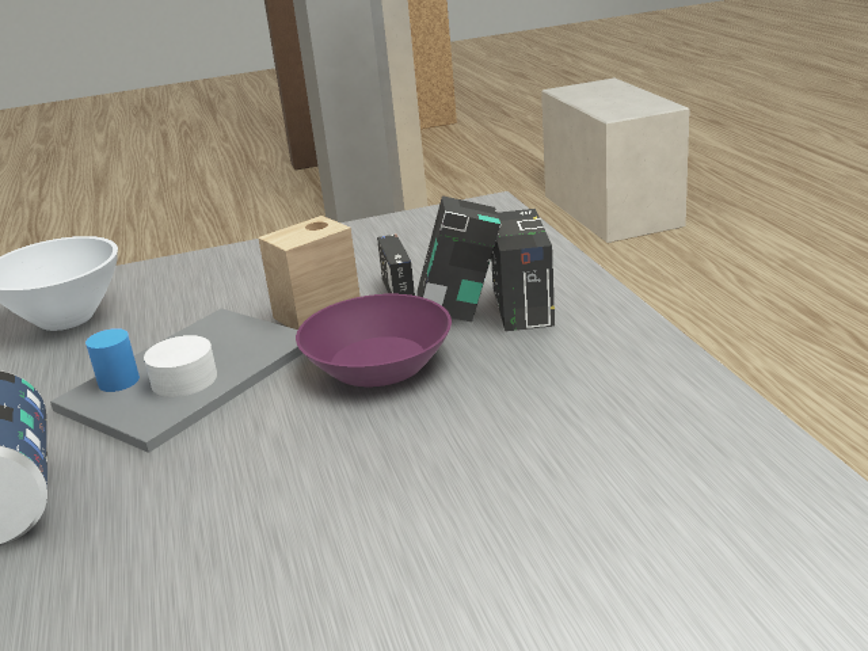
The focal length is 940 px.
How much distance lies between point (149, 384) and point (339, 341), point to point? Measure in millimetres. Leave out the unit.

153

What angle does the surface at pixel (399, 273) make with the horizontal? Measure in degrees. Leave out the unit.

89

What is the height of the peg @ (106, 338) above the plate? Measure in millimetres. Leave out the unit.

39

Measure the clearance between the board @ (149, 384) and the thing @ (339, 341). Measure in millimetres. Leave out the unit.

16

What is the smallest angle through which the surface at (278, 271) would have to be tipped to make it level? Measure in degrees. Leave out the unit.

90

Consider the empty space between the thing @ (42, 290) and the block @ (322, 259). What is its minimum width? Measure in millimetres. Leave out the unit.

144

